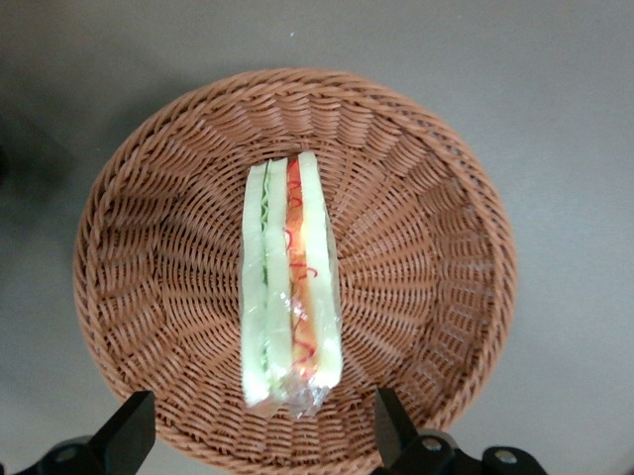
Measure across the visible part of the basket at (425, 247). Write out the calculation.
Real size ≈ 29.0 cm
Edges: (74, 271), (516, 271)
Apparent size = 516 − 74 = 442 px
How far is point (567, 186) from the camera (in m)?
0.30
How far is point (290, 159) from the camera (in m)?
0.25
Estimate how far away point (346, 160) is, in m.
0.28
